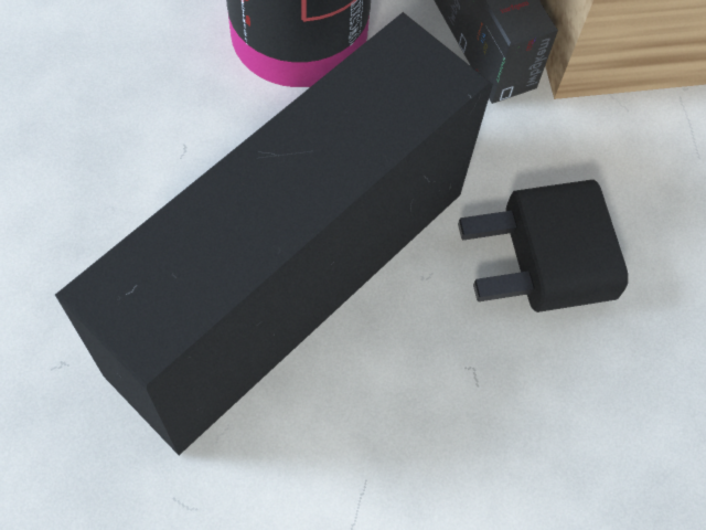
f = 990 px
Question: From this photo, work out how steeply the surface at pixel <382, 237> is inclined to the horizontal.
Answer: Approximately 90 degrees.

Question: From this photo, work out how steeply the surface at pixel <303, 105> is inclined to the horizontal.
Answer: Approximately 0 degrees.

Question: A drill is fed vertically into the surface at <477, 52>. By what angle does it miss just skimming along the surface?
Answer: Approximately 0 degrees.

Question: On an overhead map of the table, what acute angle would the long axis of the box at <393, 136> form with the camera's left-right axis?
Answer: Approximately 46 degrees.

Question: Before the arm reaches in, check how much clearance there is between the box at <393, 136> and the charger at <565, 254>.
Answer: Approximately 0.8 cm.

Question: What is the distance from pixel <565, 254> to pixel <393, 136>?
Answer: Approximately 7.6 cm.

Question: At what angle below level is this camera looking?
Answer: Approximately 65 degrees.

